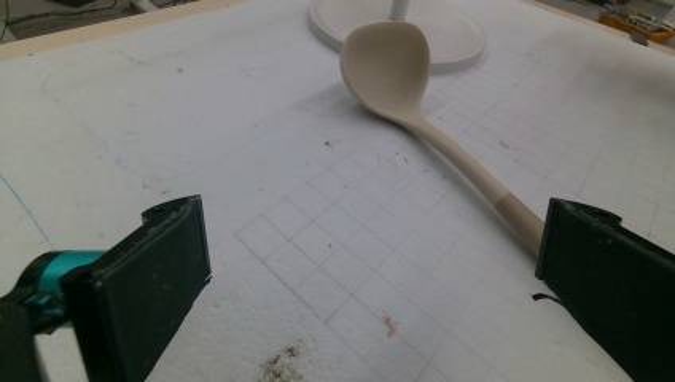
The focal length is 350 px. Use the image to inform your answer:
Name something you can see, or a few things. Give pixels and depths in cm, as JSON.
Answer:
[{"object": "spoon", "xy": [390, 74], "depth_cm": 28.5}]

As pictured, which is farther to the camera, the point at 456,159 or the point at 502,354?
the point at 456,159

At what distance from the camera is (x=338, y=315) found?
172 millimetres

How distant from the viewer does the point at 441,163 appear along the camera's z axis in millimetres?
261

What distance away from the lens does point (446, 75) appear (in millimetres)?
353

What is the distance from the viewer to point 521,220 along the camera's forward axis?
0.212 metres

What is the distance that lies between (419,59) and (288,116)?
0.119 m

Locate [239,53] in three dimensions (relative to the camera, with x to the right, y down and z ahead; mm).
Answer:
(-95, -134, 334)

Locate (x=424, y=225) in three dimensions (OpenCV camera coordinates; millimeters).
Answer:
(55, 21, 218)

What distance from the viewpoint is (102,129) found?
0.791 feet

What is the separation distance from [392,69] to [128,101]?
210mm

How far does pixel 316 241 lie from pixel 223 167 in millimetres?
83

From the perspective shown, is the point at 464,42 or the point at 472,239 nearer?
the point at 472,239

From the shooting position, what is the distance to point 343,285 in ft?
0.603

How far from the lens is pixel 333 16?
38.9 centimetres

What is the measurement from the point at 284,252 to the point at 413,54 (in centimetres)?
19.8

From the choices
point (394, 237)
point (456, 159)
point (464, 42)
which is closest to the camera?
point (394, 237)

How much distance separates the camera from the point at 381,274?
0.191m
